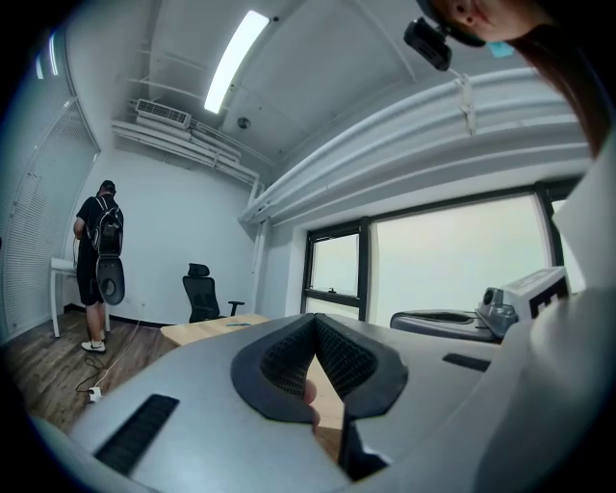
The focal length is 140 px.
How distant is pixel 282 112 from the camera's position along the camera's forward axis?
1639 millimetres

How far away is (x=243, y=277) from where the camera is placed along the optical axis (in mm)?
2446

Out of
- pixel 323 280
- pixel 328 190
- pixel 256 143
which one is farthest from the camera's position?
pixel 256 143

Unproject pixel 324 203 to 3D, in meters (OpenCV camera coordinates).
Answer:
(0.162, -0.473, 1.626)

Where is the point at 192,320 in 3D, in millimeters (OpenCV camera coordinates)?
(-1369, 873, 1288)

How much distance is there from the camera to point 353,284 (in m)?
1.515

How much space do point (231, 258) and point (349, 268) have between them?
1.963 meters

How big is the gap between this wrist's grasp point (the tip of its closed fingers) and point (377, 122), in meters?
1.025

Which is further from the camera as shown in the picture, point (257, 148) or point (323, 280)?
point (257, 148)

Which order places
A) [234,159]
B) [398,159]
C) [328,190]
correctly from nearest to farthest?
[398,159] < [328,190] < [234,159]

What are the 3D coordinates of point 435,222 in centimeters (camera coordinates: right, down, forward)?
(109.3, -19.2, 103.6)

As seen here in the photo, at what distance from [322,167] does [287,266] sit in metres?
1.294

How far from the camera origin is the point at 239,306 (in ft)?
7.366

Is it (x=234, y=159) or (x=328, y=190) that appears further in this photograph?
(x=234, y=159)

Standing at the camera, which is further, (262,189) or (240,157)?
(262,189)

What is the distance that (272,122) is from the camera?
1.815 metres

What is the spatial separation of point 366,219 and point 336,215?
12.61 inches

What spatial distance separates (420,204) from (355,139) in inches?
32.48

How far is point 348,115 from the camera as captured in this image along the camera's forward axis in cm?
148.3

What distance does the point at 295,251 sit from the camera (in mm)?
1959

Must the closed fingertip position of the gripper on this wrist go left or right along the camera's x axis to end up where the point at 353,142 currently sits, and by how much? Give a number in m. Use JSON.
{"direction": "right", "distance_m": 0.304}

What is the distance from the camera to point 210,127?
160.5 cm

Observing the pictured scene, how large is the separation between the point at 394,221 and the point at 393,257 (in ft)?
1.171

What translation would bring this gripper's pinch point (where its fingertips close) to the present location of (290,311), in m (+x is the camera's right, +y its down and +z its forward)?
(-0.277, 0.825, 1.686)

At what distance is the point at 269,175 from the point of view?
8.919 ft

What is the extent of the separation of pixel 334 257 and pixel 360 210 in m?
0.678

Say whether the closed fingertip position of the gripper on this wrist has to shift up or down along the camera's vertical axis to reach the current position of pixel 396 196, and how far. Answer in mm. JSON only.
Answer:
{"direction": "up", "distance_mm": 444}
